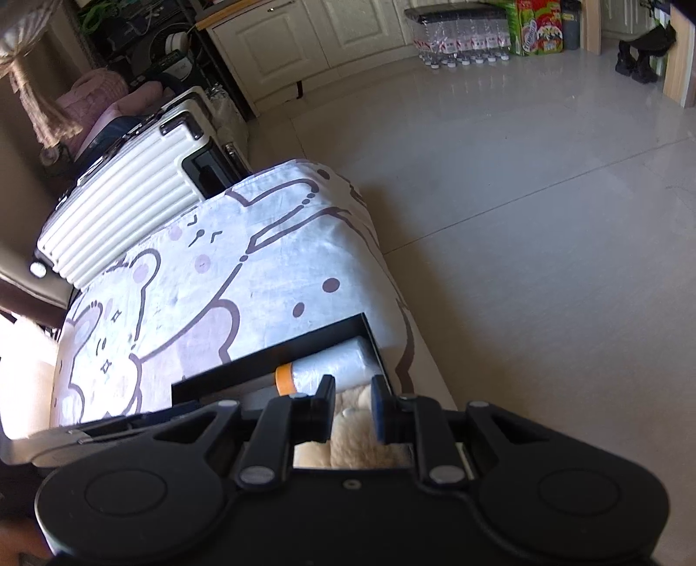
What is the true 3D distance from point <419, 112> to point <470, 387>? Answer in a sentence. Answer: The 3D distance between point <419, 112> and point <470, 387> comes to 79.2 centimetres.
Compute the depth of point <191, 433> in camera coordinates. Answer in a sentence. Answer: Point <191, 433> is at a depth of 7.3 centimetres.
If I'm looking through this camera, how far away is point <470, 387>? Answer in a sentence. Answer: Looking through the camera, point <470, 387> is about 42.5 centimetres away.
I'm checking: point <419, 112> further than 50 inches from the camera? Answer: No
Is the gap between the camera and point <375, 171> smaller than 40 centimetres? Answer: No
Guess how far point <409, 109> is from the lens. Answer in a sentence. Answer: Looking through the camera, point <409, 109> is about 85.4 centimetres away.
